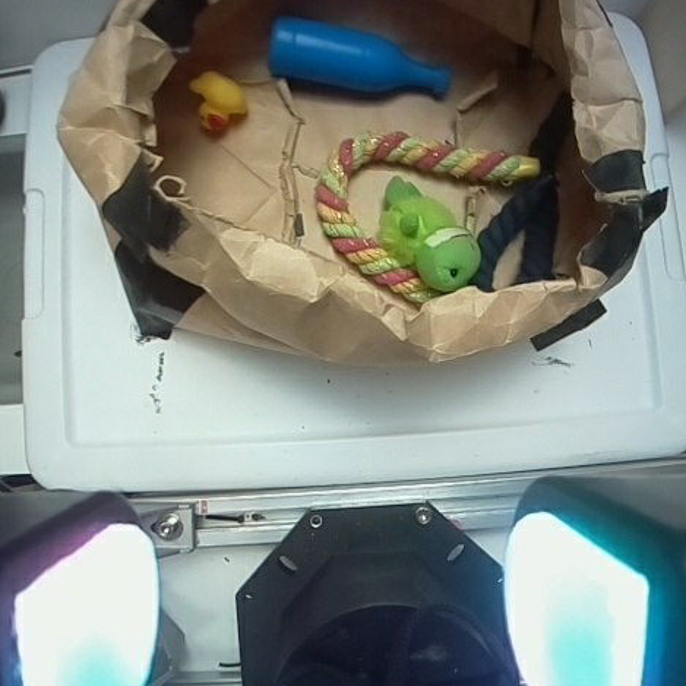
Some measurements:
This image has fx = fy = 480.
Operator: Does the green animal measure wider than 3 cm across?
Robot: Yep.
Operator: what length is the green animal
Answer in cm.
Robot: 6.8 cm.
